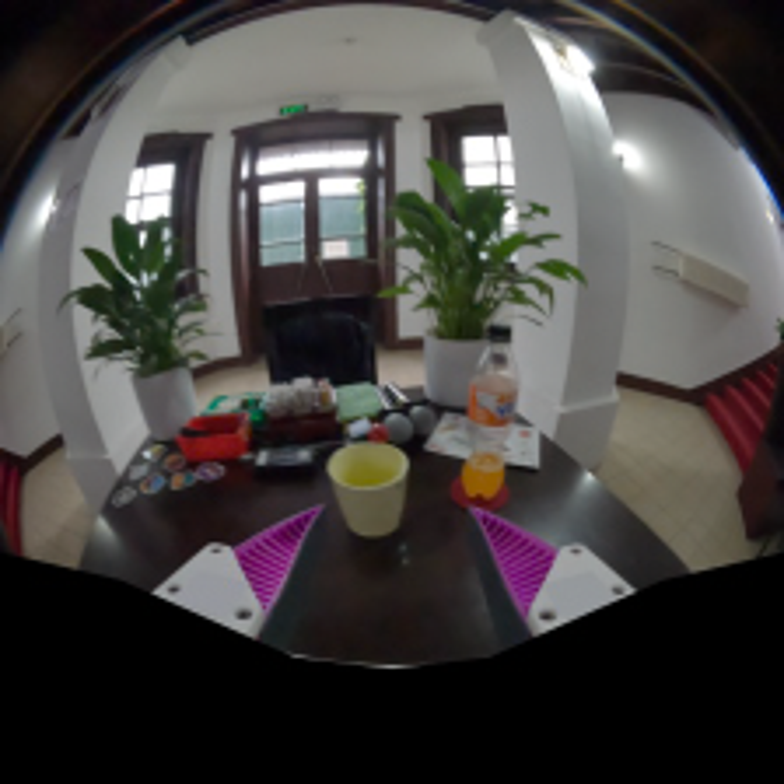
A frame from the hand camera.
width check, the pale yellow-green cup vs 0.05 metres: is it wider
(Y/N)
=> Y
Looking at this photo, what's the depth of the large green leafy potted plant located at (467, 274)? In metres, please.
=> Maybe 0.631 metres.
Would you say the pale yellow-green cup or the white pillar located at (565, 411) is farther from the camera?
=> Farther: the white pillar
